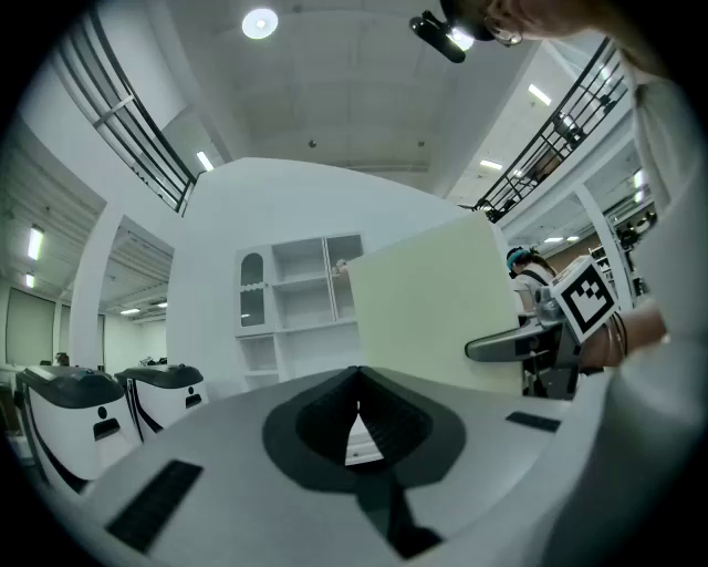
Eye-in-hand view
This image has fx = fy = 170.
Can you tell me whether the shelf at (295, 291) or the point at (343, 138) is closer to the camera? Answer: the shelf at (295, 291)
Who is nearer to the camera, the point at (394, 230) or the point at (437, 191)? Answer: the point at (394, 230)
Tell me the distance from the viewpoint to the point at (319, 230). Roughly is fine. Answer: 1.5 meters
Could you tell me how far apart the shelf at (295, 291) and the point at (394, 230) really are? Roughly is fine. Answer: 1.0 meters
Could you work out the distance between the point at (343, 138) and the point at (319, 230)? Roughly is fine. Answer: 3.8 meters
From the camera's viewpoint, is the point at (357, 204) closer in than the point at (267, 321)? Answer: no
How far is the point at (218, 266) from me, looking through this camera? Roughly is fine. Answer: 1.3 meters
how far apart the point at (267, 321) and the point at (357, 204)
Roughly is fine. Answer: 1.3 meters
